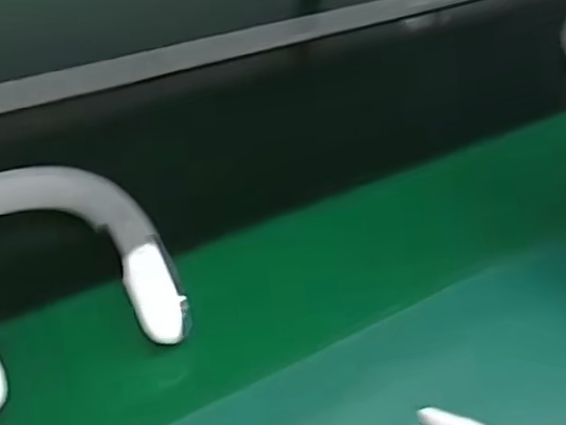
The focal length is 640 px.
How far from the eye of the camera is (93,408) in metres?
0.537

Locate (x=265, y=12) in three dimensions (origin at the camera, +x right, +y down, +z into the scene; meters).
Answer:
(-0.040, -0.454, 1.417)

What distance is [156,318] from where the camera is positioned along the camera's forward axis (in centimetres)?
48.5

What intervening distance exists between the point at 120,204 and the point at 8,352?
148 millimetres

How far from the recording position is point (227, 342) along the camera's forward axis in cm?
76.3

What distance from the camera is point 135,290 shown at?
0.505 meters

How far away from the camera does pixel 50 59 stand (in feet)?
4.062

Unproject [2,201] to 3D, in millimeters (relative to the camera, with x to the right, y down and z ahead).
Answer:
(-226, -8, 495)

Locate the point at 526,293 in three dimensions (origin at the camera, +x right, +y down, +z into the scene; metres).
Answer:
(0.215, 0.070, 0.612)

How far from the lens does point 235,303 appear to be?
0.761 m

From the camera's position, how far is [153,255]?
1.651 feet

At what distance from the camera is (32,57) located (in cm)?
121.5

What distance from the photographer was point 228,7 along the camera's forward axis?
53.78 inches
